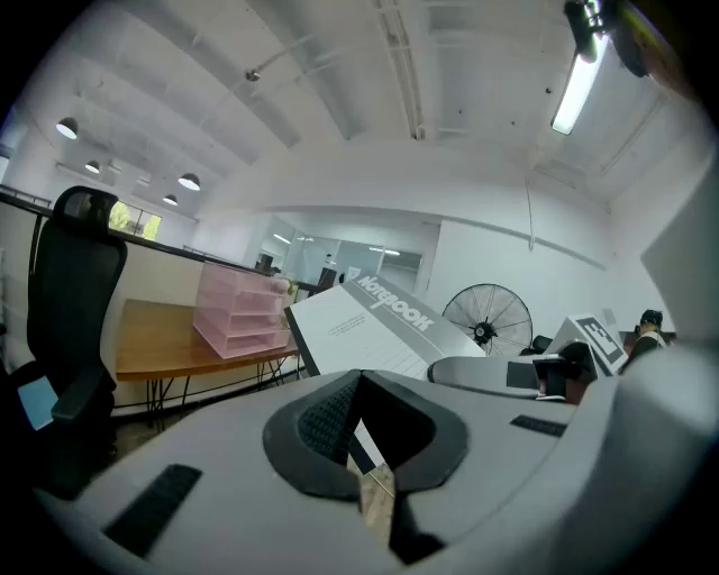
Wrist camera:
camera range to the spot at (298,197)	2.5 m.
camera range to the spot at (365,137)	2.2 m.
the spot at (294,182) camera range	2.5 m.
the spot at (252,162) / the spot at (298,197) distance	2.4 m.
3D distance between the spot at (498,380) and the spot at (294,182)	3.3 m.
